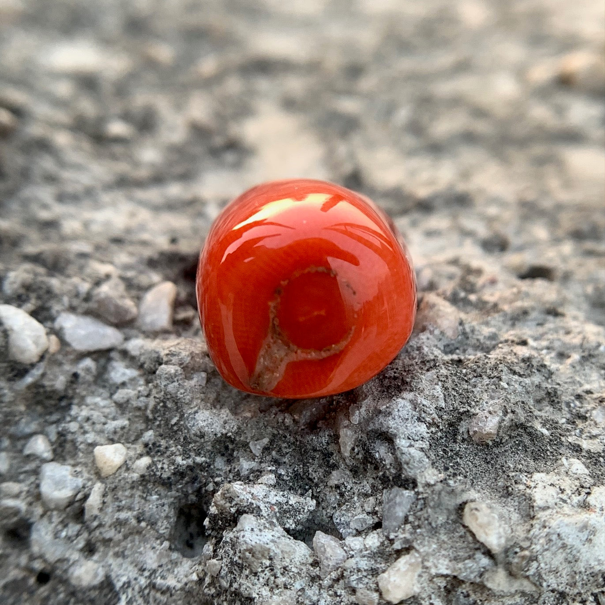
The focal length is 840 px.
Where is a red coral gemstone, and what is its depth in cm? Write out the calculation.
Position in the image: (303, 290)
Opposite edges: (238, 388), (365, 199)
Apparent span = √((365 - 238)² + (388 - 199)²) = 228 px
Actual span ≈ 1.1 cm
Depth = focal length × actual span / apparent span = 840 × 1.1 / 228 = 4.1 cm
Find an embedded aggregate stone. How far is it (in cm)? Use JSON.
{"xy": [87, 332], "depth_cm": 4.7}
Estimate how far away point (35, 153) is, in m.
0.057
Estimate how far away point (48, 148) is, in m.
0.057
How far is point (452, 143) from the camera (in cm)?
6.2
